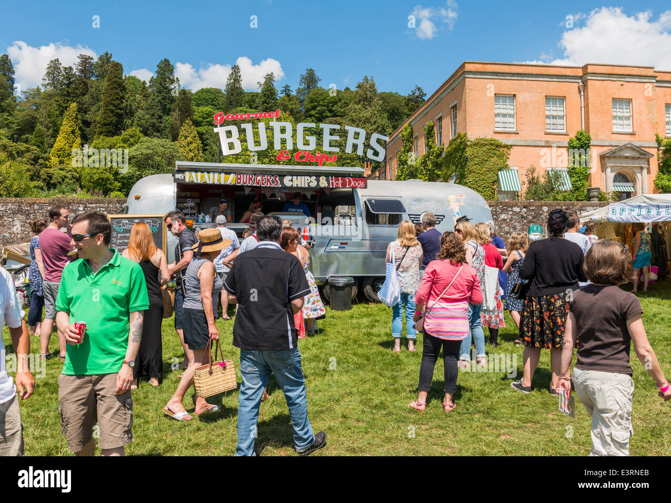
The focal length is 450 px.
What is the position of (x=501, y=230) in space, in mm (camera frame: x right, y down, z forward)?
(6620, -839, 18062)

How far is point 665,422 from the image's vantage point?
4500 mm

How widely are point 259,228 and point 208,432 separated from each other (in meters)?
2.14

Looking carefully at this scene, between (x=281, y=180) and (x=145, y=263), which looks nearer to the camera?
(x=145, y=263)

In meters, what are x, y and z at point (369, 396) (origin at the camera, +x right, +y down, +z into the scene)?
(0.40, 1.72, 5.34)

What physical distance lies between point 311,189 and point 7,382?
10.5m

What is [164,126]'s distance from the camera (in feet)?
232

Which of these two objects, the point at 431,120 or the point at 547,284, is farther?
the point at 431,120

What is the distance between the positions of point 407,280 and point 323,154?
7.59 meters

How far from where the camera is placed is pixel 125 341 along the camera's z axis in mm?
3056

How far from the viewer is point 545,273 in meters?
5.01

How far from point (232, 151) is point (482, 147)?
54.4 feet

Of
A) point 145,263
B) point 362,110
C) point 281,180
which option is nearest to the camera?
point 145,263

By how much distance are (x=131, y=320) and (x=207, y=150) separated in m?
72.3

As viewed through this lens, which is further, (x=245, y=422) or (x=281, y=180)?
(x=281, y=180)

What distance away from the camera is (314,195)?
14.1 m

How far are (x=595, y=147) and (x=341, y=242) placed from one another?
22509mm

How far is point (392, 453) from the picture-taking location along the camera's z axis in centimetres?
395

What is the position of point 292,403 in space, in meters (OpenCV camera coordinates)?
(-0.36, 1.29, 3.81)

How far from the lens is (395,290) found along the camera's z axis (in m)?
6.66

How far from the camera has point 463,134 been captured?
25.7 metres

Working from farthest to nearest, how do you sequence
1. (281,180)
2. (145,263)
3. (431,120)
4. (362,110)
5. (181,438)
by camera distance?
1. (362,110)
2. (431,120)
3. (281,180)
4. (145,263)
5. (181,438)

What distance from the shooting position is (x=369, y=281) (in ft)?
38.0
